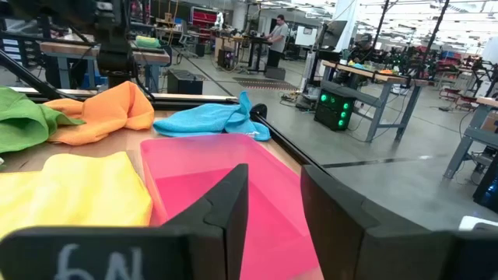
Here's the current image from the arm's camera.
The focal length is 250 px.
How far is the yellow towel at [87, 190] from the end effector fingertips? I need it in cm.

35.0 centimeters

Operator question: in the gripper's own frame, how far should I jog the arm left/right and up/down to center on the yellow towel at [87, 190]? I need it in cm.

24.4 centimeters to the left, then 13.7 centimeters down

